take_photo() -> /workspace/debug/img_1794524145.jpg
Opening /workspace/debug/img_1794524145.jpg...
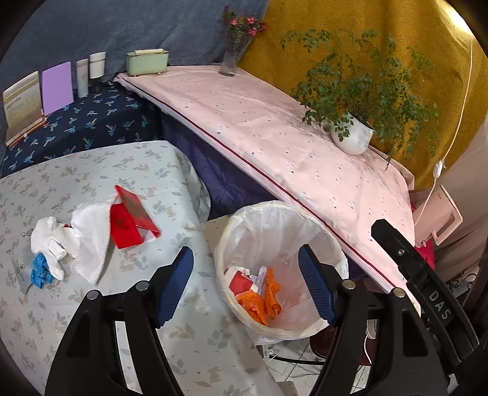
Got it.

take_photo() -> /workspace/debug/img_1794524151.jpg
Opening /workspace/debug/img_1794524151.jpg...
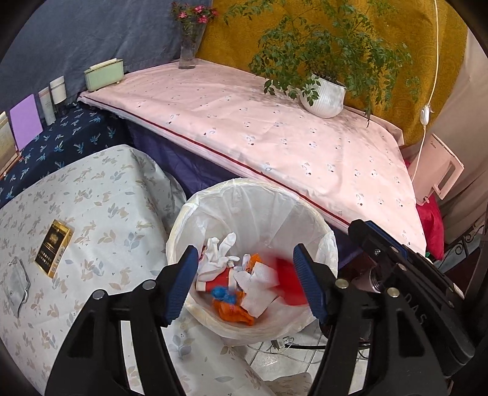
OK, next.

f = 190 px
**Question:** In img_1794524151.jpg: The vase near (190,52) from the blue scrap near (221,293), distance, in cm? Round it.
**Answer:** 110

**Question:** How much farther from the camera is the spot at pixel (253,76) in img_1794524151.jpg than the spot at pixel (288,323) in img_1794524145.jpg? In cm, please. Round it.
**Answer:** 51

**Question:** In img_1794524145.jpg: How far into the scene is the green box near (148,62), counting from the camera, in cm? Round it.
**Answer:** 59

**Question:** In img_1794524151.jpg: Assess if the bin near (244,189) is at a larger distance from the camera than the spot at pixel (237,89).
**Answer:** Nope

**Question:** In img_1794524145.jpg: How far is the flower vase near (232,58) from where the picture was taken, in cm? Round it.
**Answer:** 83

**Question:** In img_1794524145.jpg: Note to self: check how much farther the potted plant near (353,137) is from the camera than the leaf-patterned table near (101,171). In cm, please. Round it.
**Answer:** 26

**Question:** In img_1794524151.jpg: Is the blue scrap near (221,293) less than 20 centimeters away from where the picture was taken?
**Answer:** Nope

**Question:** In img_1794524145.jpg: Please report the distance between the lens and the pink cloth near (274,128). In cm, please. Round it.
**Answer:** 55

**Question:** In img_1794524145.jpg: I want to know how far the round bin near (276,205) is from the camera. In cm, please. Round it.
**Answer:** 37

